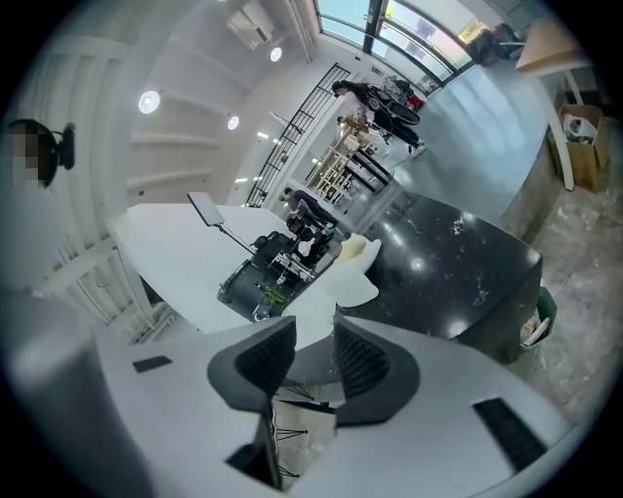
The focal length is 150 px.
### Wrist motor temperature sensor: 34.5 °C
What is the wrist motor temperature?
34.5 °C

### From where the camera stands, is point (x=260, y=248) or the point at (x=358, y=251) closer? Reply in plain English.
Looks like the point at (x=358, y=251).

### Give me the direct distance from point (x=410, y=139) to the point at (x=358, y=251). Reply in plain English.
Looks like 2506 millimeters.

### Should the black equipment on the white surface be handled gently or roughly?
Gently

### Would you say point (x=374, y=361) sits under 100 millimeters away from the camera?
yes

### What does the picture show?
A fisheye view past a gripper's dark fingers shows a bright workshop-like room with a glossy black counter, a white surface holding black equipment, and people in the background.

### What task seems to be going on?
The gripper seems to be held over a work surface, but no clear task is visible.

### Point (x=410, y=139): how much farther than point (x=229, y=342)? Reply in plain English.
1604 millimeters.

